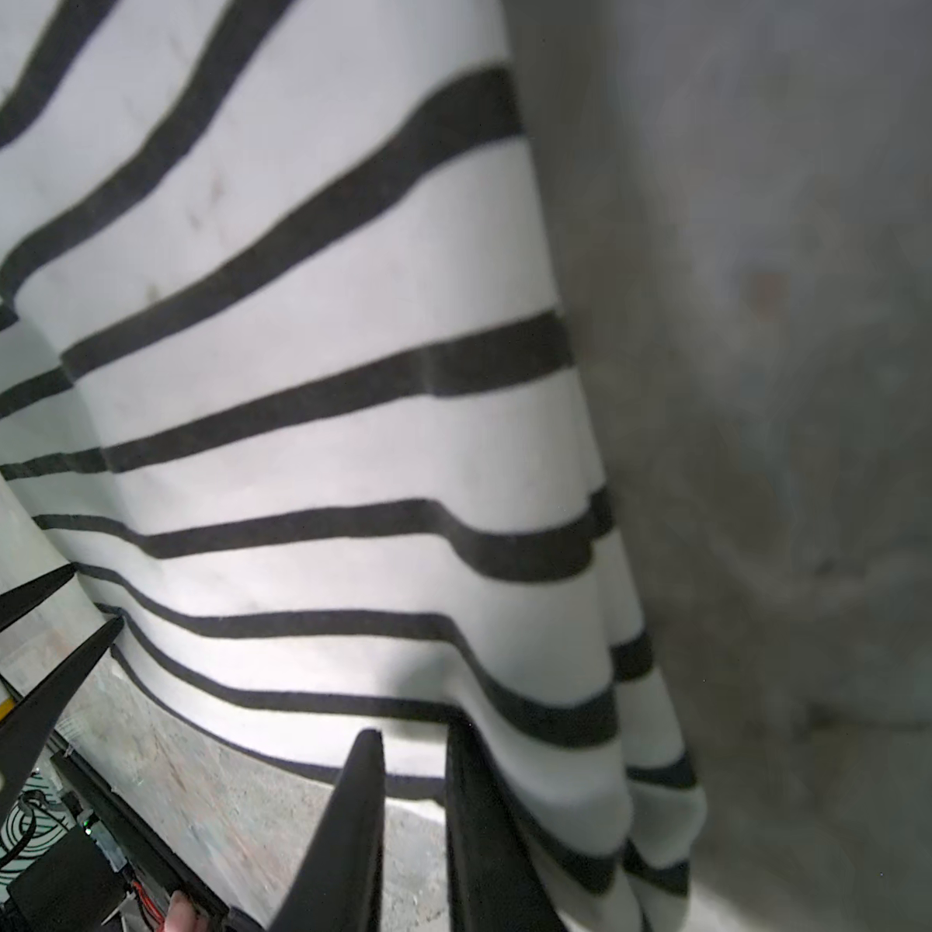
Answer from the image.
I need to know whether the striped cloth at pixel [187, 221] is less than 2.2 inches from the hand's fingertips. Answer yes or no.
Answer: No.
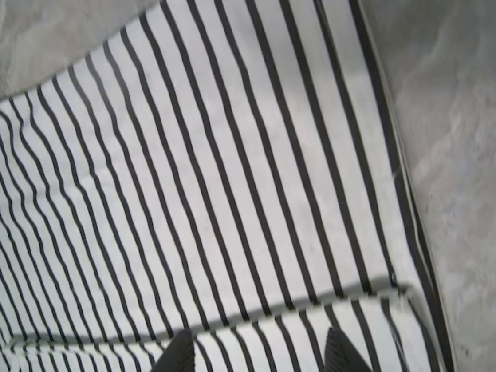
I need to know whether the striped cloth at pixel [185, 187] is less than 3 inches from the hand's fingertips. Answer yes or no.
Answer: No.
